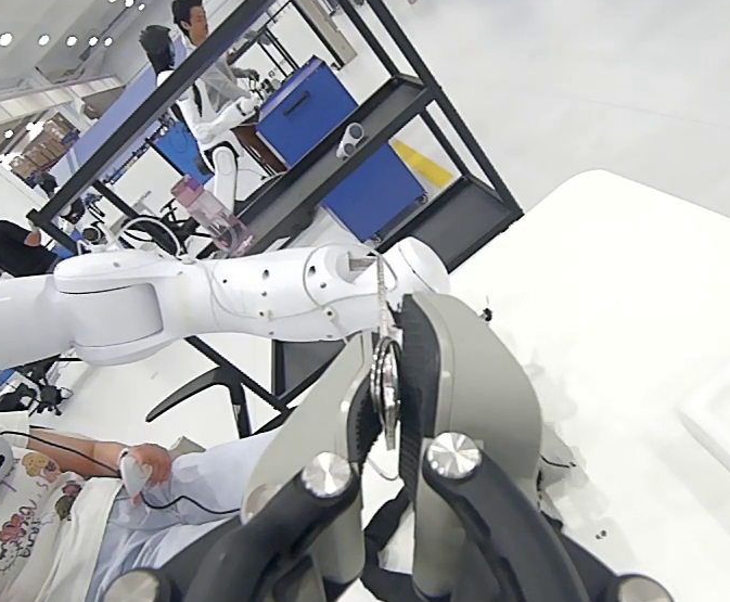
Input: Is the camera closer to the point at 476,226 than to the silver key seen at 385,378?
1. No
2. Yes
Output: 1
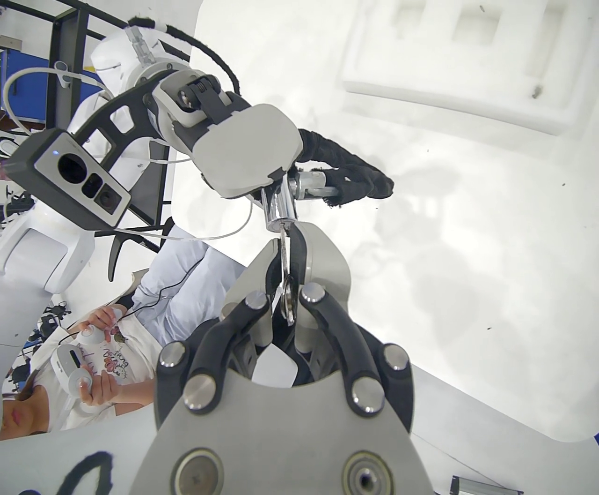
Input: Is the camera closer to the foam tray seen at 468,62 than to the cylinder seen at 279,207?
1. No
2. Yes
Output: 1
